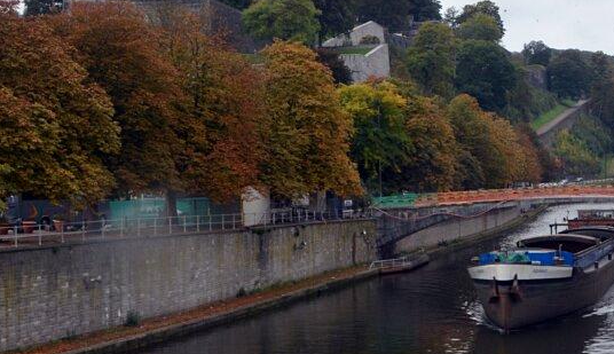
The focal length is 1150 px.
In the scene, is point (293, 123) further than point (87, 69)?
Yes

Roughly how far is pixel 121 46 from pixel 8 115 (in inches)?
423

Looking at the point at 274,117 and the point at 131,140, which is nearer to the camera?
the point at 131,140

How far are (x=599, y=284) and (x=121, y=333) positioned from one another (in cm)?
3135

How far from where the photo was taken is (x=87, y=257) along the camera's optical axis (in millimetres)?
50655

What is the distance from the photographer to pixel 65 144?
50.6 m

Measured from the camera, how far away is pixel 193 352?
50.0 metres

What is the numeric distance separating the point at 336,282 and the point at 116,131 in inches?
979

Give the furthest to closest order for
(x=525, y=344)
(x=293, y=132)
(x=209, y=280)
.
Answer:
(x=293, y=132)
(x=209, y=280)
(x=525, y=344)

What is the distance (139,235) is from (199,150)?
8242 mm

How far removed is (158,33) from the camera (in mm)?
65263

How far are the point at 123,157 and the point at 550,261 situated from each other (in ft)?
74.1

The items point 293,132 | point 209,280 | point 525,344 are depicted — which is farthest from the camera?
point 293,132

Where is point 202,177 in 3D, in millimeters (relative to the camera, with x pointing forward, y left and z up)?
(62747, 5586, -32)

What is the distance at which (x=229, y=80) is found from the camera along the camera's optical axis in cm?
6641

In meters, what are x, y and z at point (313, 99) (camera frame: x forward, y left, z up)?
(76.77, -0.46, 5.11)

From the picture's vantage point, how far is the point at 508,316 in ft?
182

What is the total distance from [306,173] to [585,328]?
2591 cm

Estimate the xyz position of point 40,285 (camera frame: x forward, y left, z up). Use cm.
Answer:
(4734, 1068, -442)

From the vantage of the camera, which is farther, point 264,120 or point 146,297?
point 264,120

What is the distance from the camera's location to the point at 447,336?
54.4 meters

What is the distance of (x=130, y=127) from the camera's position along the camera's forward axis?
57.9 m

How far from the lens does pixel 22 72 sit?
163 ft
